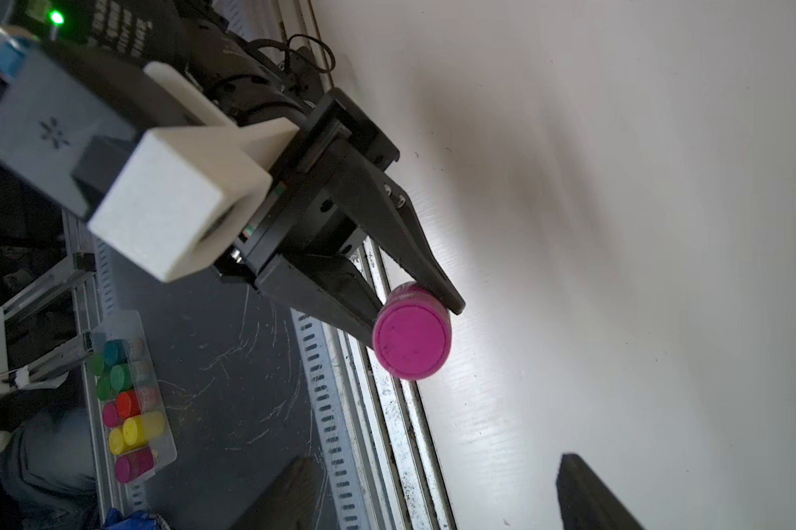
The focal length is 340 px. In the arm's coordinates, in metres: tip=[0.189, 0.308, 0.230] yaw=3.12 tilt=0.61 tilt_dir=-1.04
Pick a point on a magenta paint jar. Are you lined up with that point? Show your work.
Magenta paint jar: at (414, 331)
Spot straight below the gripper: (517, 361)
Error right in the image ≈ -0.021 m
Error up in the image ≈ 0.036 m
Image right, in the arm's axes = (cos(yaw), sin(yaw)) = (cos(3.12), sin(3.12)) = (-1.000, 0.022)
Image up, in the arm's axes = (-sin(yaw), cos(yaw)) = (-0.022, -1.000)
Move = error right × image right + error up × image up = -0.021 × (-1.000, 0.022) + 0.036 × (-0.022, -1.000) = (0.020, -0.036) m
Goal = tip + move = (0.189, 0.308) + (0.020, -0.036) = (0.209, 0.272) m
Distance to move = √(0.020² + (-0.036)²) = 0.041 m
Lined up (within 0.02 m)? 0.041 ≥ 0.02, so no
